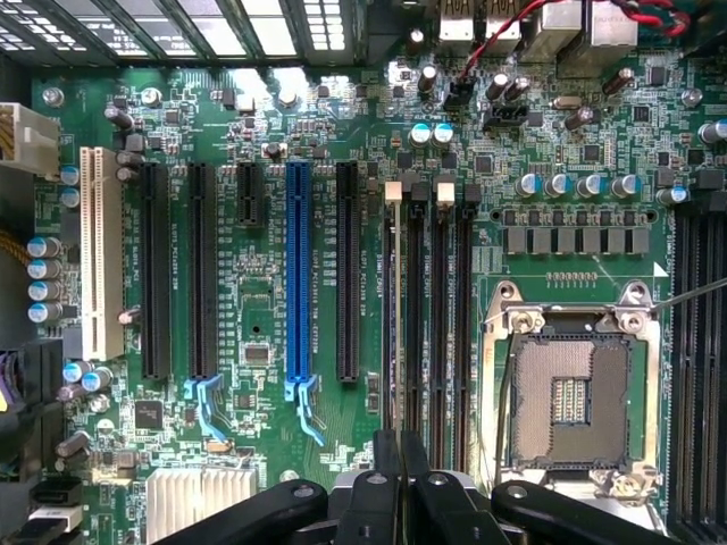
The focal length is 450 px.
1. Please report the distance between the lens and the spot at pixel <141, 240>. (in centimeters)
19 cm.
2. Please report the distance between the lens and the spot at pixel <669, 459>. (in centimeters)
19 cm.
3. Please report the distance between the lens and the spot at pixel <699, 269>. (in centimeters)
19 cm.
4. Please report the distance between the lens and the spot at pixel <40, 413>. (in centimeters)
18 cm.
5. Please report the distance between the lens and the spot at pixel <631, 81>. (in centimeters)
19 cm.
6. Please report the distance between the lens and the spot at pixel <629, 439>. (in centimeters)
19 cm.
